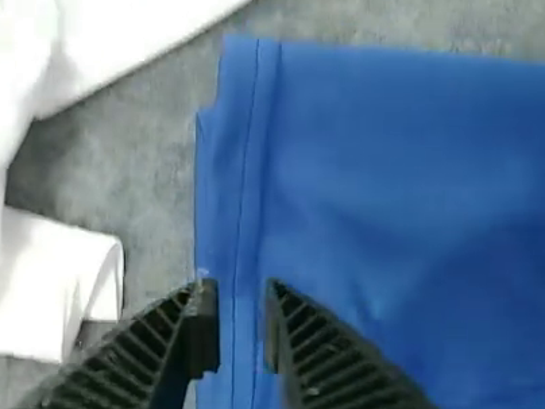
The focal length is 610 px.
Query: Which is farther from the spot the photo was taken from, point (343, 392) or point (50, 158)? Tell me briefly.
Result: point (50, 158)
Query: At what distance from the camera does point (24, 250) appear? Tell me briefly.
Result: 0.196 meters from the camera.
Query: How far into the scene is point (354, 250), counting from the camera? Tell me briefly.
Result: 0.204 meters, roughly.
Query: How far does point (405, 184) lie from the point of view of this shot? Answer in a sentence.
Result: The depth is 0.203 meters.
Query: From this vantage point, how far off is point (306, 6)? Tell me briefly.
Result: 0.206 meters.
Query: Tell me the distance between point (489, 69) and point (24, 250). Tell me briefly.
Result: About 0.161 meters.
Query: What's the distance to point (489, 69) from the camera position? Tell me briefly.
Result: Depth: 0.201 meters.
